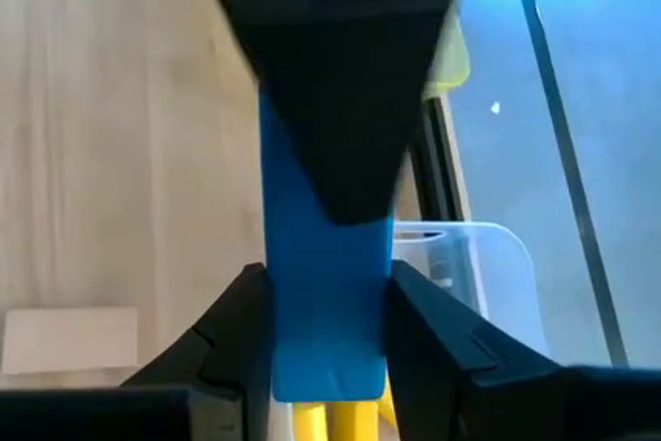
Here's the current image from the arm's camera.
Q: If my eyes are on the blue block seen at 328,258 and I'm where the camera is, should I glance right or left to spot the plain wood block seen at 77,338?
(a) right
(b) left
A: (b) left
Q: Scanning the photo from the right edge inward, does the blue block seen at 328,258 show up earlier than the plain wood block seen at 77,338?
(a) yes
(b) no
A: (a) yes
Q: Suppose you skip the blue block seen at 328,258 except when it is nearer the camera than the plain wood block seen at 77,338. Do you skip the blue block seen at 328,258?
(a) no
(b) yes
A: (a) no
